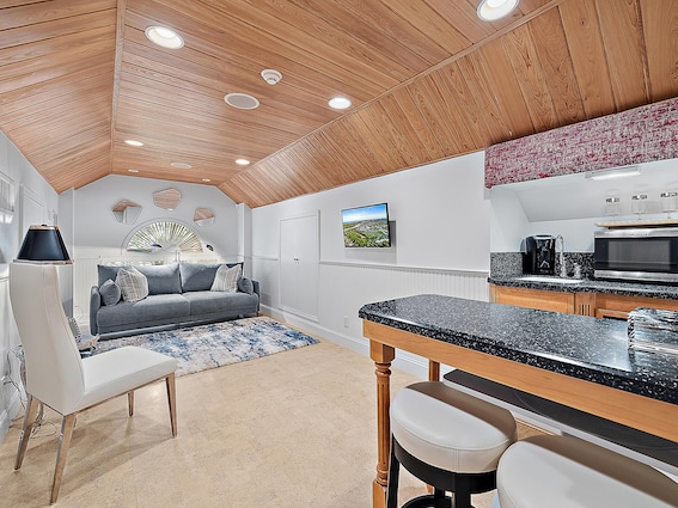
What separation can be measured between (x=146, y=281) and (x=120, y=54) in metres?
3.83

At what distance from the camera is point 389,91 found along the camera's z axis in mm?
2543

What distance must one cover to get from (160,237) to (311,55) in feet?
16.8

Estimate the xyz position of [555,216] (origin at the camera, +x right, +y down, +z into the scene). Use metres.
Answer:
(1.89, -0.32, 2.89)

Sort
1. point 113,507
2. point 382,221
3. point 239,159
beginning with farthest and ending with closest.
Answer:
point 239,159, point 382,221, point 113,507

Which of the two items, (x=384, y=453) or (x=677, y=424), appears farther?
(x=384, y=453)

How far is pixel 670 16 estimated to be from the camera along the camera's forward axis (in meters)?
1.51

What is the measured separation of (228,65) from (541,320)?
90.7 inches

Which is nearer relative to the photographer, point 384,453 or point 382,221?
point 384,453

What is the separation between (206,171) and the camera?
5381 mm

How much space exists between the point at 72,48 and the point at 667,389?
2.79 m

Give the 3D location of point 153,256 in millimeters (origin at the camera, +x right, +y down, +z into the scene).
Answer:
(-3231, 40, 6087)

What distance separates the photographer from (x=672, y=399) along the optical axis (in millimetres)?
651

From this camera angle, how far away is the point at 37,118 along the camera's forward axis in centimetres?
253

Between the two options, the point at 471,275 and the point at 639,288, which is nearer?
the point at 639,288

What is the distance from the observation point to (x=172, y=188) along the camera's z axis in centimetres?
620

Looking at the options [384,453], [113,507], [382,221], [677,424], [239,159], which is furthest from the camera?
[239,159]

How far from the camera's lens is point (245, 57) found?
215 centimetres

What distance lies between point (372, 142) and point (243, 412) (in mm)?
2607

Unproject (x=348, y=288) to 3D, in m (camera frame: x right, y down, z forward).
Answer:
(0.13, 0.44, 4.28)

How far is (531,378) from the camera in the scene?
885mm

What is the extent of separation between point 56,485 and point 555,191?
3.73 m

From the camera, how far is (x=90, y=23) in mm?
1747
